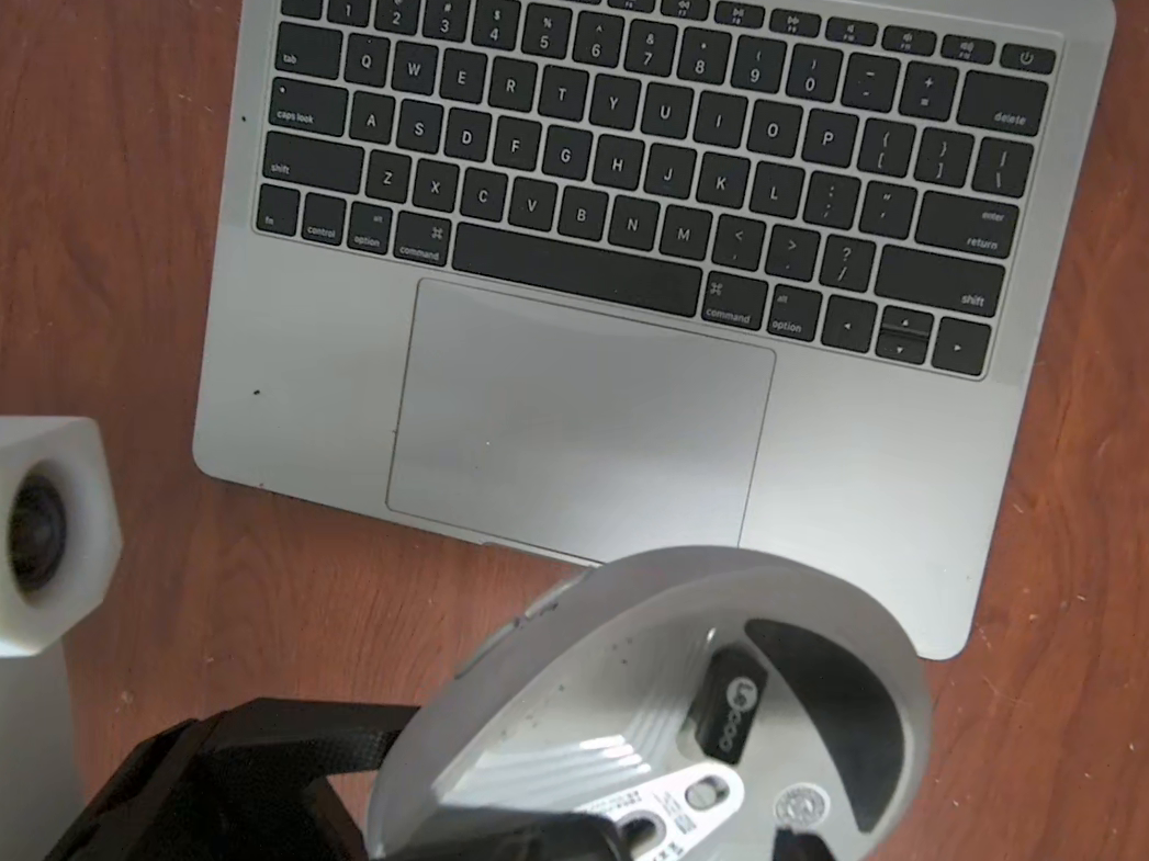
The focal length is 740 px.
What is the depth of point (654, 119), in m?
0.264
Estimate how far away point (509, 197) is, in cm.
27.4
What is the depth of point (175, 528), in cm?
30.7
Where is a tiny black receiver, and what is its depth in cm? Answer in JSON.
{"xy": [735, 682], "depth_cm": 13.0}
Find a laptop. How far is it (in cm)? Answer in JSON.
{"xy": [669, 88], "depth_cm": 26.2}
